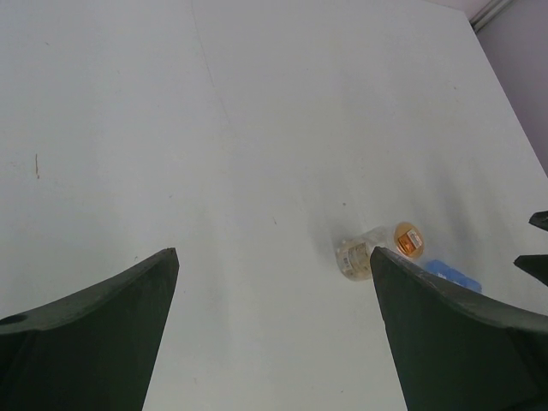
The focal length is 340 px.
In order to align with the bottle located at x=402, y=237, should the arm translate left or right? right
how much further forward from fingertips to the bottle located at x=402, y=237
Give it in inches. 4.1
